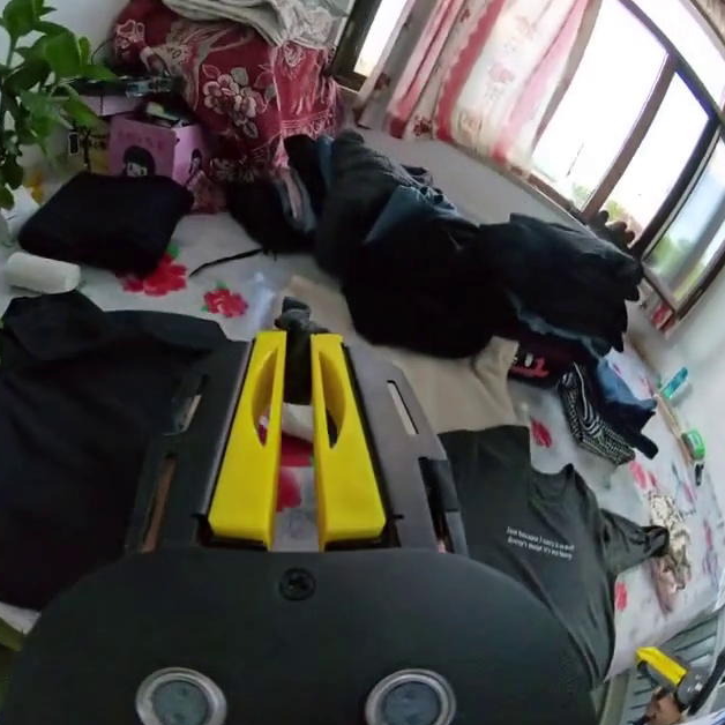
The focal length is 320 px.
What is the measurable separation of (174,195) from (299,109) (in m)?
0.71

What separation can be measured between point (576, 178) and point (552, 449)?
2085 millimetres

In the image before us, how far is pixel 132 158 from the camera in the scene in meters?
0.61

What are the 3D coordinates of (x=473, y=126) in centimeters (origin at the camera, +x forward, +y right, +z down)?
(144.2, 66.4, -124.6)

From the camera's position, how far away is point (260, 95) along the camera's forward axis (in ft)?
2.22

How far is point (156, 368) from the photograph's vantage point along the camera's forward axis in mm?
296

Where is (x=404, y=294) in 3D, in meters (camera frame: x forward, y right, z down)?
(0.672, 0.090, -0.140)

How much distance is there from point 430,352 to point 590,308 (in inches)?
16.28

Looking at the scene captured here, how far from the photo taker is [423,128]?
1.49 m

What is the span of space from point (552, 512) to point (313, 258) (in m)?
0.86

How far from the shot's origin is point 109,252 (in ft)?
1.66

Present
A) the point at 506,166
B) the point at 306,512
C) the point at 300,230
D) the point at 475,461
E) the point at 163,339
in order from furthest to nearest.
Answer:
1. the point at 506,166
2. the point at 300,230
3. the point at 475,461
4. the point at 306,512
5. the point at 163,339

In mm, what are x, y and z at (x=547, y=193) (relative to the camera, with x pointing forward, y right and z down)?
(1878, 1324, -1103)

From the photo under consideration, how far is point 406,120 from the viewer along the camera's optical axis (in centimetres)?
142.8

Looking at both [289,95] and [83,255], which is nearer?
[83,255]

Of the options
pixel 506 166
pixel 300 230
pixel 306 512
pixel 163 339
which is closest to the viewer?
pixel 163 339

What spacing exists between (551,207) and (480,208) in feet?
1.75

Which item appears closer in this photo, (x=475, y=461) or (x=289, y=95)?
(x=475, y=461)

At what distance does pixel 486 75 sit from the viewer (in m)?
1.24

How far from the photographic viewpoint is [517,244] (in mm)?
688

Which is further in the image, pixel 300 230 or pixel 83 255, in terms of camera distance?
pixel 300 230

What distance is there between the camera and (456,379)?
0.72m

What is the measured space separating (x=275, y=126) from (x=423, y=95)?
108.8 cm
